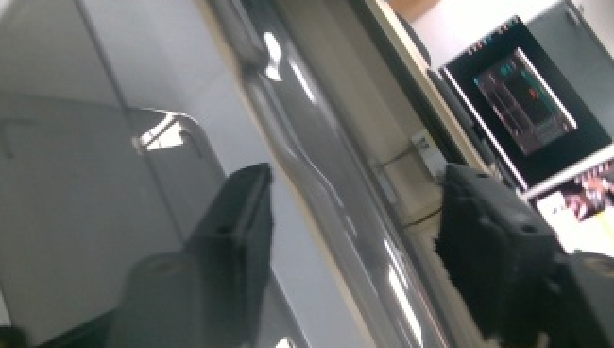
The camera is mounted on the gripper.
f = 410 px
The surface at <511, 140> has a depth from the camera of 1.588 metres.
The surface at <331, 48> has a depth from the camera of 1.520 metres.
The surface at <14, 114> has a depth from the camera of 0.210 metres.
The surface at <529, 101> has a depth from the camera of 1.548 metres.
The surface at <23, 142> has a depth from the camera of 0.206 metres.
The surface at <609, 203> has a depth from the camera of 1.411 metres.
